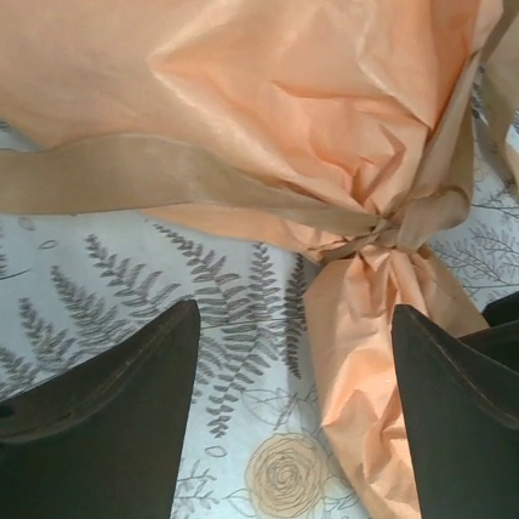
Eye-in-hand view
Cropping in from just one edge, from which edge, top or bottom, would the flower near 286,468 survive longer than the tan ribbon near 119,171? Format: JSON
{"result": "top"}
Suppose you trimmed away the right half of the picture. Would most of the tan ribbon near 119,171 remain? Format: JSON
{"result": "yes"}
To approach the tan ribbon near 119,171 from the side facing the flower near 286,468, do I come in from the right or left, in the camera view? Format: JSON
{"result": "right"}
